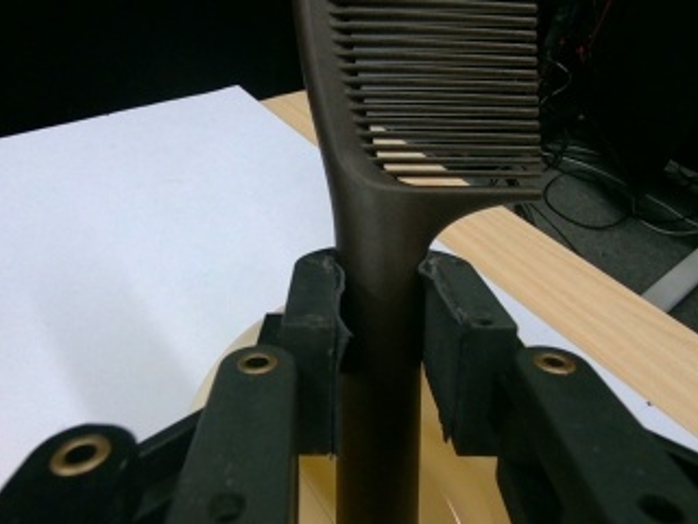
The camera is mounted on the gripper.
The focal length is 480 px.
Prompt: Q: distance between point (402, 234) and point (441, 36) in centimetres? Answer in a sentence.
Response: A string stretched from point (402, 234) to point (441, 36) would measure 4.1 cm.

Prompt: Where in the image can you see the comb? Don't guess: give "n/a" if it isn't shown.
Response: (391, 230)

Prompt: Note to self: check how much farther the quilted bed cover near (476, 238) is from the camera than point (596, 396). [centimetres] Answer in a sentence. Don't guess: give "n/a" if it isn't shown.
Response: n/a

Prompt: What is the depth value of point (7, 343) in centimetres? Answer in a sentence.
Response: From the viewpoint of this photo, point (7, 343) is 22.1 cm away.

